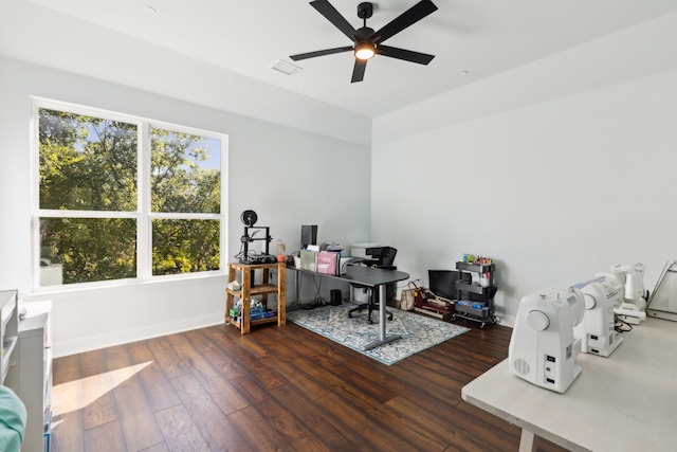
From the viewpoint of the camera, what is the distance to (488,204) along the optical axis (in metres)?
4.13

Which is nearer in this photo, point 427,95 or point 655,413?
point 655,413

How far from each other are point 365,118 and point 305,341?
3504mm

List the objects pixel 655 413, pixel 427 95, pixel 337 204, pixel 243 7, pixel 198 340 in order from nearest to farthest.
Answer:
pixel 655 413, pixel 243 7, pixel 198 340, pixel 427 95, pixel 337 204

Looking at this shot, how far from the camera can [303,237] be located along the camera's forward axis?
453 cm

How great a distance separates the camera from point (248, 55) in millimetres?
3102

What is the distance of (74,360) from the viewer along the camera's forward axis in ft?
9.41

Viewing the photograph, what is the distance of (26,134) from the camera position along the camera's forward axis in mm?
2783

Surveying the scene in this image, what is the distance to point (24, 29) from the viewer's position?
8.07 feet

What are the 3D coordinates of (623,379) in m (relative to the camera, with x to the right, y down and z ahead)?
(1.07, 0.57, 1.14)

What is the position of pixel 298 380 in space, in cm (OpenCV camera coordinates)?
(-33, 129, 255)

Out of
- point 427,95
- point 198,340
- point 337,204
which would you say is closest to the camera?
point 198,340

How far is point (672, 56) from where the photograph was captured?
271 cm

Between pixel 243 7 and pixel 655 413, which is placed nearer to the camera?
pixel 655 413

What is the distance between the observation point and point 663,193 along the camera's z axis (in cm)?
288

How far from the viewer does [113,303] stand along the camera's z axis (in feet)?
10.5

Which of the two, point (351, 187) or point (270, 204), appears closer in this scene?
point (270, 204)

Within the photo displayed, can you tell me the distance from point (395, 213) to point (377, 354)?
2.78 m

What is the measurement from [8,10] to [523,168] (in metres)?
5.11

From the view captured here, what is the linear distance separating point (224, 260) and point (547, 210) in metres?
4.04

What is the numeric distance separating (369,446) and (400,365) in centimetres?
107

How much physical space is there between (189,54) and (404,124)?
305 centimetres

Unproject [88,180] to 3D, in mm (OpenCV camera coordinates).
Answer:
(-2589, -471, 3152)
